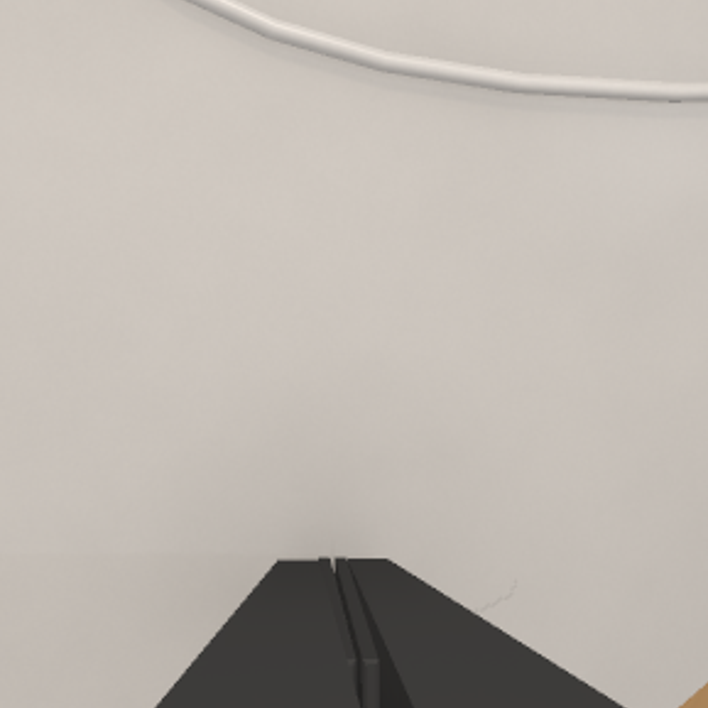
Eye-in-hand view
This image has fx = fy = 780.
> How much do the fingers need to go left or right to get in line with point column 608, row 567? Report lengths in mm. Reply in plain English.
Centering the tool tip on point column 608, row 567 calls for a sideways translation of 50 millimetres right.
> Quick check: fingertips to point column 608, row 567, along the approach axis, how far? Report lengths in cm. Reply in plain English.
The approach depth from the fingertips to point column 608, row 567 is about 0.6 centimetres.
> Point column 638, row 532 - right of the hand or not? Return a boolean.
True
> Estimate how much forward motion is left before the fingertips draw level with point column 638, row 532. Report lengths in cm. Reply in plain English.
The fingertips would draw level with point column 638, row 532 after a forward move of 0.5 centimetres.
